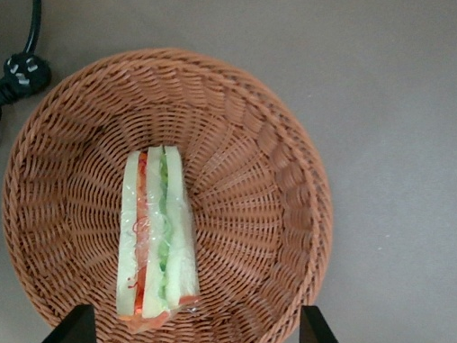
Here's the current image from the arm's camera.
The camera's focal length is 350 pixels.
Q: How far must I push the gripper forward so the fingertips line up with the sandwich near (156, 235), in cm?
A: 9.9
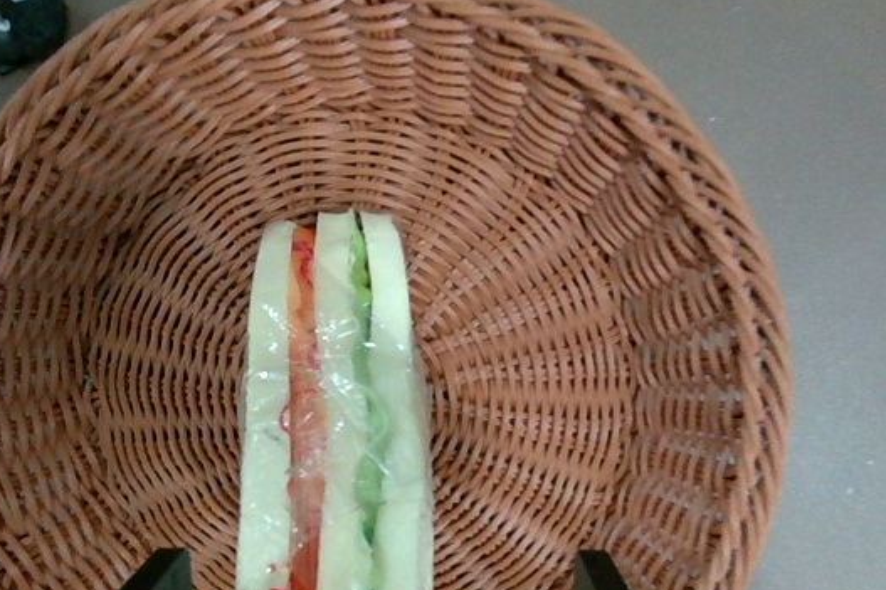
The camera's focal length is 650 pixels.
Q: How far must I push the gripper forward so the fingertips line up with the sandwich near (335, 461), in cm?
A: 1.1
